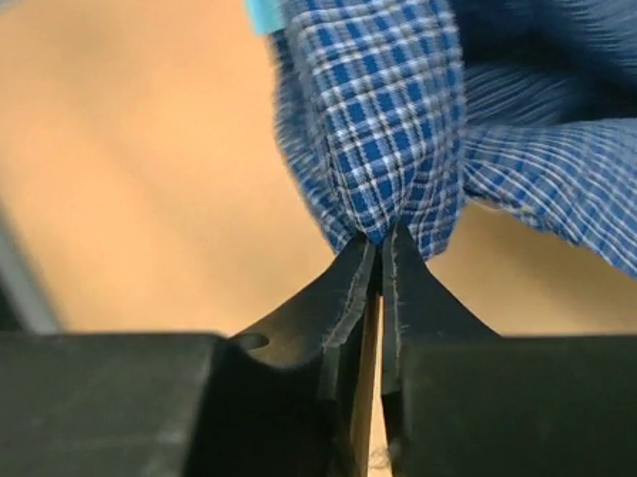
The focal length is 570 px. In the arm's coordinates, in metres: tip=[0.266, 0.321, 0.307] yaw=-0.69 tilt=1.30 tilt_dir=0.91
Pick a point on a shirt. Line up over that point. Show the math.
Shirt: at (372, 87)
Going straight down, the gripper lands at: (383, 236)
Error right in the image ~ 0.001 m
Error up in the image ~ 0.027 m
Image right, in the arm's axes = (cos(yaw), sin(yaw)) = (cos(-0.69), sin(-0.69)) = (0.771, -0.637)
Image up, in the arm's axes = (-sin(yaw), cos(yaw)) = (0.637, 0.771)
Move = error right * image right + error up * image up = 0.001 * (0.771, -0.637) + 0.027 * (0.637, 0.771) = (0.018, 0.020) m
New position = tip + move = (0.266, 0.321) + (0.018, 0.020) = (0.284, 0.341) m
Distance to move = sqrt(0.018**2 + 0.020**2) = 0.027 m
Lined up to begin with (within 0.02 m)? 0.027 >= 0.02, so no
